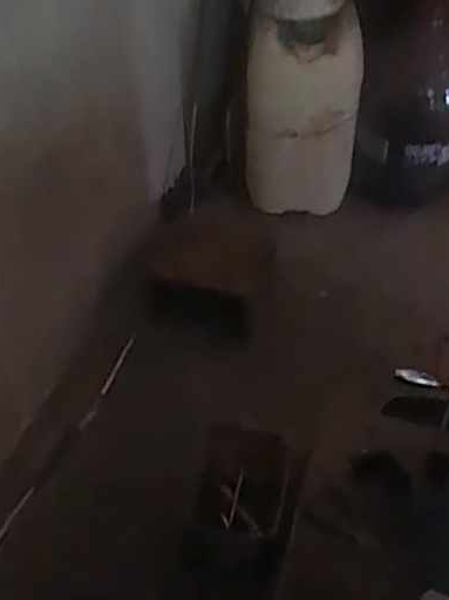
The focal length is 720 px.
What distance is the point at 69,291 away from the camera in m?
1.343

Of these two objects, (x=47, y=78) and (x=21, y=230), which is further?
(x=21, y=230)

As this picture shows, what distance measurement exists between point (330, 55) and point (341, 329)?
0.732 metres

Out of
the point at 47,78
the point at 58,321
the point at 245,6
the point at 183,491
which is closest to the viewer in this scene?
the point at 47,78

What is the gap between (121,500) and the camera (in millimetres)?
1127

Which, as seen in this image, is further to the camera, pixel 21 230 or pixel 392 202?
pixel 392 202

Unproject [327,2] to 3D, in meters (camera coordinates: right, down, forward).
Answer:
(0.228, -0.651, 1.599)

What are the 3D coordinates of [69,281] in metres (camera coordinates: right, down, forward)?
(-0.281, -0.033, 1.328)

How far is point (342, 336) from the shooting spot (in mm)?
1980

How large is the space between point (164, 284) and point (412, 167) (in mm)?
658

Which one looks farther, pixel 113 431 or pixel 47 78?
pixel 113 431

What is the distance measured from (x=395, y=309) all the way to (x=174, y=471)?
106.1cm

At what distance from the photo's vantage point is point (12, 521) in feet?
3.633

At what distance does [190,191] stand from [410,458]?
956mm

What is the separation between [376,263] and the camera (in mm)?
1856

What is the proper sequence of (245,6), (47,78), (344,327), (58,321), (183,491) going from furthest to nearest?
(344,327) → (245,6) → (58,321) → (183,491) → (47,78)

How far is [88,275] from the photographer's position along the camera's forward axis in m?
1.345

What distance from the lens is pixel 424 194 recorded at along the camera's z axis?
1.760m

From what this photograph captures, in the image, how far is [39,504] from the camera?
113.8 cm

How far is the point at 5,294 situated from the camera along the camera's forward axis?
1.255 metres

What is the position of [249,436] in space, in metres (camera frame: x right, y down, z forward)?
(0.039, 0.217, 1.132)

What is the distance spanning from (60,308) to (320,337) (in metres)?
0.819

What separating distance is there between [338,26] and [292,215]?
0.430 metres
